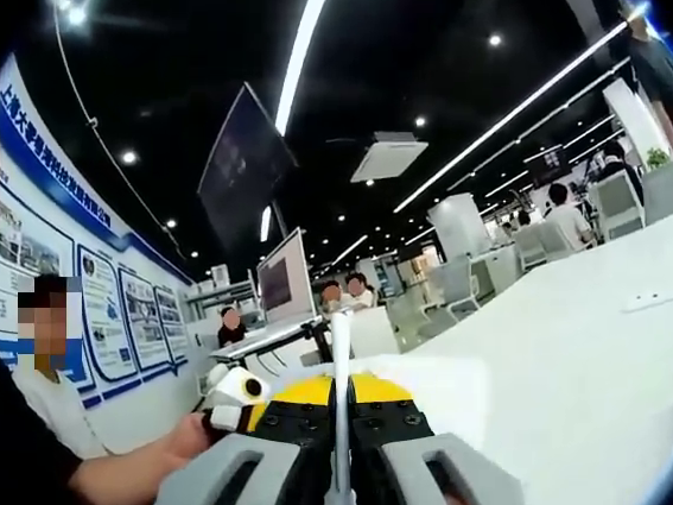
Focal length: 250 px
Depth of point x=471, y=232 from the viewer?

about 5.38m

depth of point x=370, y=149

about 2.88m

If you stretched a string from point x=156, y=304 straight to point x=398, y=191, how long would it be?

about 4.77m

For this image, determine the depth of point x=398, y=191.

about 4.99m

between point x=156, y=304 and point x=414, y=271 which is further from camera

point x=414, y=271

